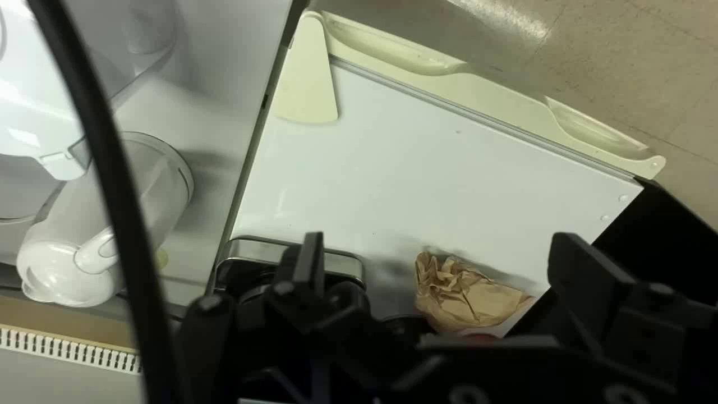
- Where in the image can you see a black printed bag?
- I can't find the black printed bag in this picture.
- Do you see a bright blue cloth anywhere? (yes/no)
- no
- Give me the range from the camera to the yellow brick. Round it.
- I can't tell, because I don't see any yellow brick.
